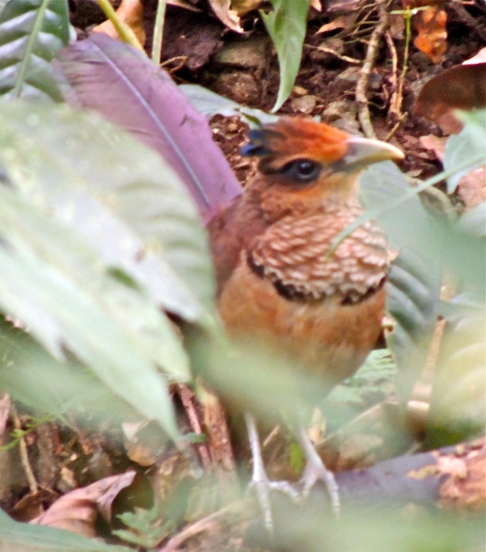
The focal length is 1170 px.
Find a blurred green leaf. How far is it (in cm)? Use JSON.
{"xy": [411, 315], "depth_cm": 73.7}
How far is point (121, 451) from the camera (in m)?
0.95
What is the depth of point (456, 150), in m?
0.67
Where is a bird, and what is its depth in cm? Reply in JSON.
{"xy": [303, 265], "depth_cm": 72.6}
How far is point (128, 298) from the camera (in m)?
0.41
